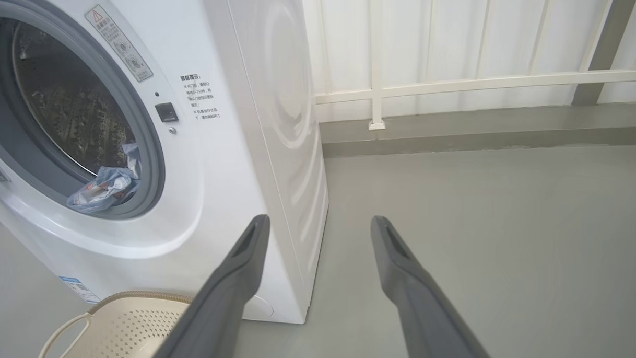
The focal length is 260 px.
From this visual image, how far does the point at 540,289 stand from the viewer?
527 millimetres

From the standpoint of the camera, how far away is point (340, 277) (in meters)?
0.634

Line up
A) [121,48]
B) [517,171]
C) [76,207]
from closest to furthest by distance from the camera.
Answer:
[121,48], [76,207], [517,171]

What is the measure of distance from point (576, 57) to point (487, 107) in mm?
346

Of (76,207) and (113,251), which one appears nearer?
(76,207)

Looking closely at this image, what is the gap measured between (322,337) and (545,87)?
55.06 inches

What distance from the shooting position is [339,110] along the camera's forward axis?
129.4 cm

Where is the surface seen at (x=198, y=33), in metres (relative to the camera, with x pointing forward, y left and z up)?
(0.250, 0.115, 0.139)

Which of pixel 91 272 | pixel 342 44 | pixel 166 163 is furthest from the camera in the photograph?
pixel 342 44

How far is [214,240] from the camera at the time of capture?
40.0cm

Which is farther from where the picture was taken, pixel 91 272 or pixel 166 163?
pixel 91 272

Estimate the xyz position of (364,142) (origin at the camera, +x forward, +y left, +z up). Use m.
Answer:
(1.151, -0.199, 0.161)

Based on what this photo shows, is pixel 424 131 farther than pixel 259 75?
Yes

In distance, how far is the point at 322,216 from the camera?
2.502 feet

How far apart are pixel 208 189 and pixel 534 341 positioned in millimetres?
630

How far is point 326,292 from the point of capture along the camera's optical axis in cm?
59.8

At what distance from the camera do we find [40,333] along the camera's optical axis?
0.583m

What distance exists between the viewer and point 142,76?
297mm

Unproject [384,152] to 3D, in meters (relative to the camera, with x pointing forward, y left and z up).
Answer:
(1.161, -0.289, 0.116)

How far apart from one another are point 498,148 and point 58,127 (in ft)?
4.509

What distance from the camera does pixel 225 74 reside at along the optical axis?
27.2cm

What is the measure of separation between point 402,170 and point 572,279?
1.977ft

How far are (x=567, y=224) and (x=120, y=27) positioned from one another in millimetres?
1005
